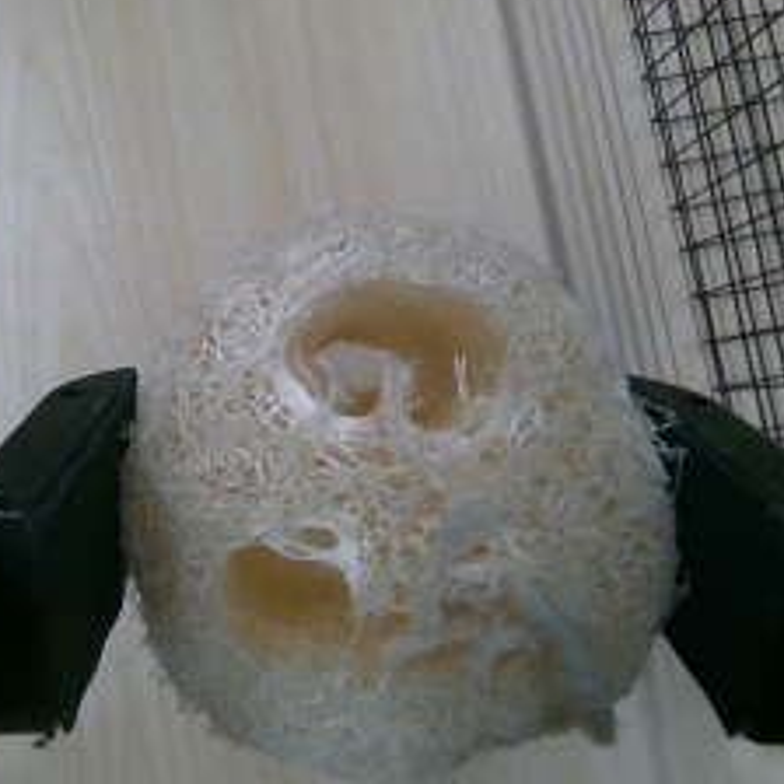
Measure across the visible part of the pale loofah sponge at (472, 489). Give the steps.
Real size ≈ 5.7 cm
Endpoints: (128, 516), (662, 475)
Size in the image = √((662 - 128)² + (516 - 475)²) = 536 px
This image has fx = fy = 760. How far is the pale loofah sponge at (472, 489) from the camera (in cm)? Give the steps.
Distance = focal length × real size / size in the image = 760 × 5.7 / 536 = 8.1 cm
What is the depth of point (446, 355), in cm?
8.1
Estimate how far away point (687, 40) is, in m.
0.224
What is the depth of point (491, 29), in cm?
22.4
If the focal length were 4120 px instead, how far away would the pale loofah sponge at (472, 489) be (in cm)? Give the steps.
Distance = focal length × real size / size in the image = 4120 × 5.7 / 536 = 43.8 cm
